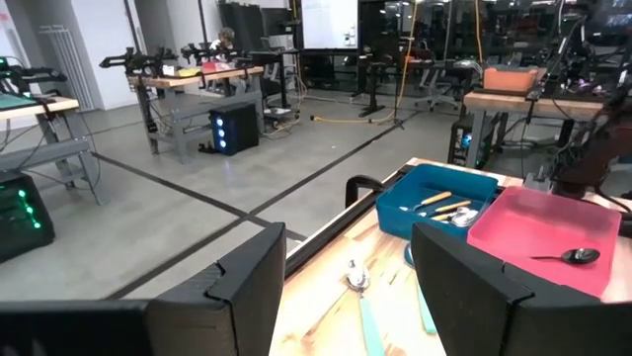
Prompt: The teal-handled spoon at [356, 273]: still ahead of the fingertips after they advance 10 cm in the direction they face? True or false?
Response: True

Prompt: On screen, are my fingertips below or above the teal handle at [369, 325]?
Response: Above

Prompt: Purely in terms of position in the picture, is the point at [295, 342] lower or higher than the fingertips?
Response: Lower

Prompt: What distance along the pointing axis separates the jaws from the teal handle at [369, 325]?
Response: 248 mm

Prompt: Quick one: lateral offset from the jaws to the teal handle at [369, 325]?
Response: 59 mm to the right

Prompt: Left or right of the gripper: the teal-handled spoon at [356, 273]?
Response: Right

